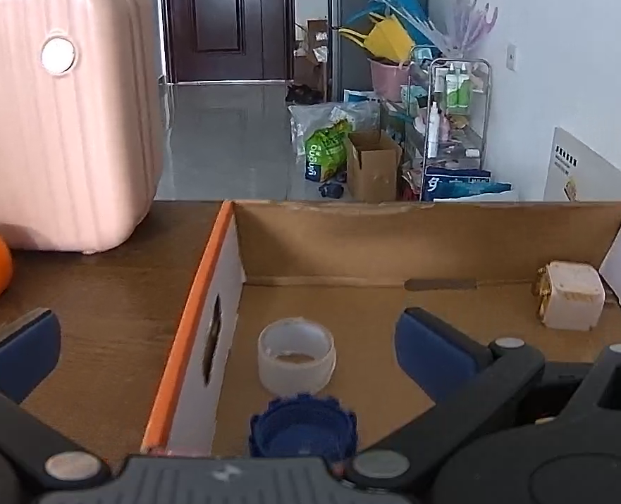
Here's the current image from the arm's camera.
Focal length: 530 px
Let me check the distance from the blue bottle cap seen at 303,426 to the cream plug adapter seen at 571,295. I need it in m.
0.207 m.

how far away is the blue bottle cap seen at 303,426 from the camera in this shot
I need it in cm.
26.3 cm.

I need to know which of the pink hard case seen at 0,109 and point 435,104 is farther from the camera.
Point 435,104.

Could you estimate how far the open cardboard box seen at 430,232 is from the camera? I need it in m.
0.385 m.

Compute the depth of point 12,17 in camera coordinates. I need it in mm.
306 mm.

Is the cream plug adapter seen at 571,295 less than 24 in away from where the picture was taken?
Yes.

